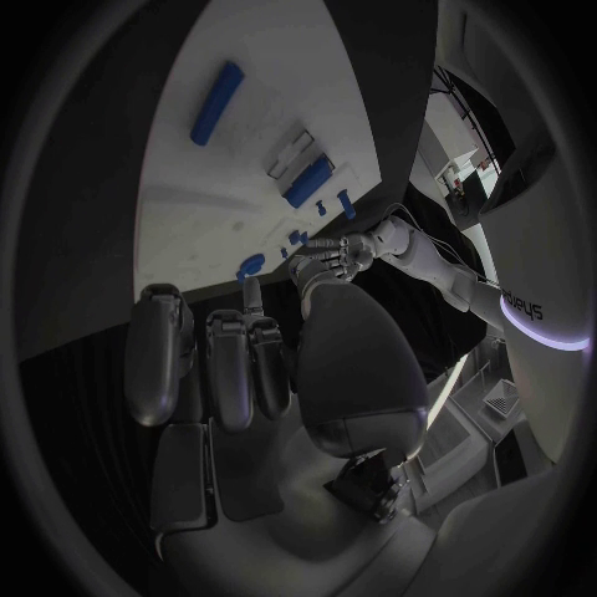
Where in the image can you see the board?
(249,162)

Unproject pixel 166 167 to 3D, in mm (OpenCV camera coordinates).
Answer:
(-104, -84, 96)

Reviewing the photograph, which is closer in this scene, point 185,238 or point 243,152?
point 243,152

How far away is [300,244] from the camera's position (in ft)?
1.424

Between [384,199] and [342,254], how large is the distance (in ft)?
0.796

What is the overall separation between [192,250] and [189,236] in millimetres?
30

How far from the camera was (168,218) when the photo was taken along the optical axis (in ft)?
0.419

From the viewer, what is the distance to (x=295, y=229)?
0.337 metres

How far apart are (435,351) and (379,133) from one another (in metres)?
1.399

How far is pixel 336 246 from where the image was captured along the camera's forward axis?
0.381 m

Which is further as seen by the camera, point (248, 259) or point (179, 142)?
point (248, 259)

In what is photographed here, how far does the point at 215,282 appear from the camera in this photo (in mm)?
360

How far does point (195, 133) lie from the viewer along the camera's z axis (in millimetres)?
84

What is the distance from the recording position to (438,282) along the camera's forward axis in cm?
39.4

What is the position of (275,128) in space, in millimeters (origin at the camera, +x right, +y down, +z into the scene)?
(-17, -123, 122)

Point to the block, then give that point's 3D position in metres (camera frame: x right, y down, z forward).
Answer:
[309,182], at (0.017, -0.108, 0.177)

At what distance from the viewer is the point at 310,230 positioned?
38.2 centimetres

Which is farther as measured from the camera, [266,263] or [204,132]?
[266,263]

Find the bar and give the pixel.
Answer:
(217,103)

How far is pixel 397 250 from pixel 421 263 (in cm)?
8.2
